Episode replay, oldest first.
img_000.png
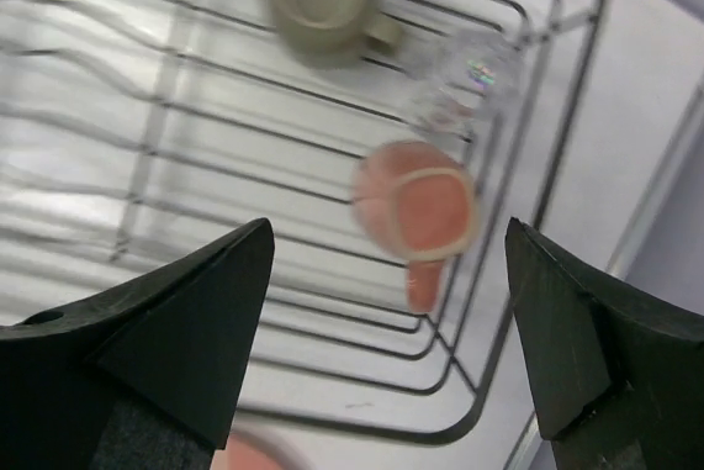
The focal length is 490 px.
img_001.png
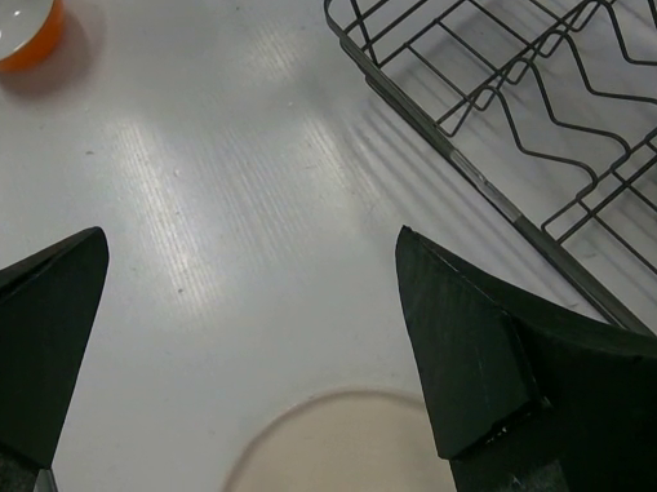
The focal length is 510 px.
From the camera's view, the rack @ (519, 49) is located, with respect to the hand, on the right.
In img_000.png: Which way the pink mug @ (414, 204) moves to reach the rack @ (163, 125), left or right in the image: left.
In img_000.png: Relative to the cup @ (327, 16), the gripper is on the right.
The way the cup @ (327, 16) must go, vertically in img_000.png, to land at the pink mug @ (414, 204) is down.
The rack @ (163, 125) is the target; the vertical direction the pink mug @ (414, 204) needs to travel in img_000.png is up.
